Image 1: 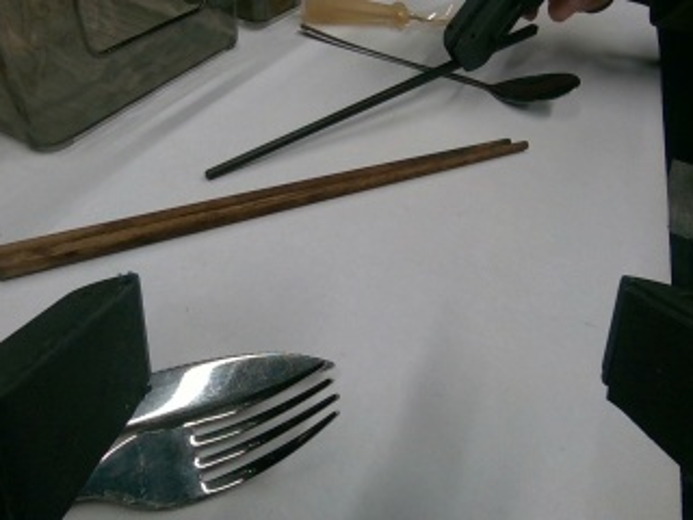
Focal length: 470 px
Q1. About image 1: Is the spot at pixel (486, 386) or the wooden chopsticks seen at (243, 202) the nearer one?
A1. the spot at pixel (486, 386)

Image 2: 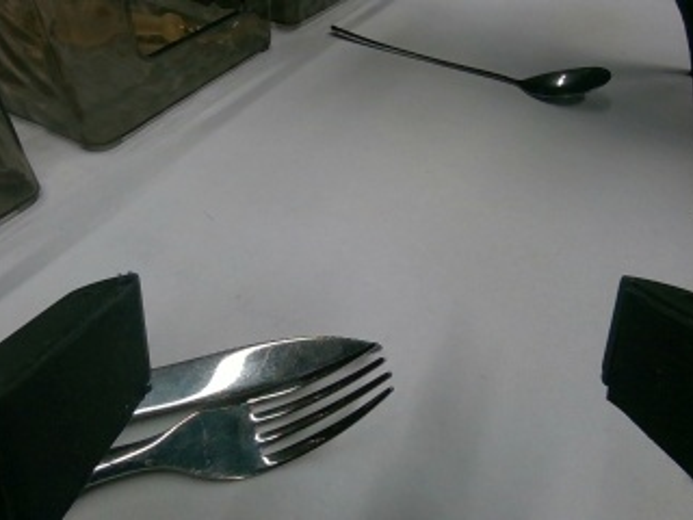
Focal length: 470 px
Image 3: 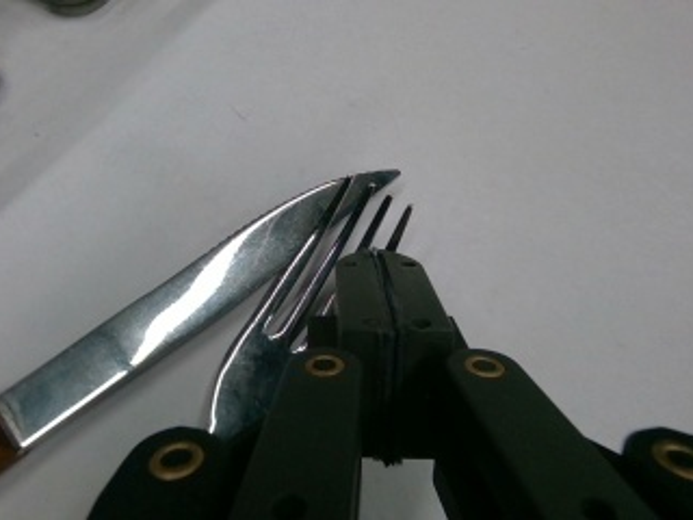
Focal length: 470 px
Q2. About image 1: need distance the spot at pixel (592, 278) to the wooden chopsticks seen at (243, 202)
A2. 151 millimetres

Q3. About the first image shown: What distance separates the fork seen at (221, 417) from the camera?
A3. 137 millimetres

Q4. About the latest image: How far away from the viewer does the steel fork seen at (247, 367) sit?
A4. 93 millimetres

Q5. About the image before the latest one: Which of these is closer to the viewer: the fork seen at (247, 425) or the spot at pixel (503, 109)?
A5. the fork seen at (247, 425)

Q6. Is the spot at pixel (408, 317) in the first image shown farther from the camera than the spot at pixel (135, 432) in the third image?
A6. yes

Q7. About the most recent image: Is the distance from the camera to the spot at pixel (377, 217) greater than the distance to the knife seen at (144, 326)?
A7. yes

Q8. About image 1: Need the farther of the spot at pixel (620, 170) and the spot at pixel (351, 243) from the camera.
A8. the spot at pixel (620, 170)

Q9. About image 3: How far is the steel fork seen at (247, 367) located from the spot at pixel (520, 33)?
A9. 159 millimetres

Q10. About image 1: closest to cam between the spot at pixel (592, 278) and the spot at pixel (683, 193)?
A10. the spot at pixel (592, 278)

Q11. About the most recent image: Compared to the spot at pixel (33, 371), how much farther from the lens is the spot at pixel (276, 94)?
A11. 48 millimetres

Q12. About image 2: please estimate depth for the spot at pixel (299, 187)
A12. 216 millimetres

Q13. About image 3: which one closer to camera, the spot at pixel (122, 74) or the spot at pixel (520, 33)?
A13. the spot at pixel (122, 74)

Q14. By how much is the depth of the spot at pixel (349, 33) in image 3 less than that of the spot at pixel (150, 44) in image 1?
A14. 64 millimetres

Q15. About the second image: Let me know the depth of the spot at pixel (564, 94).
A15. 294 millimetres

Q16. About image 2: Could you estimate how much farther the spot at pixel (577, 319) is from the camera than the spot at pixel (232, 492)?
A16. 55 millimetres

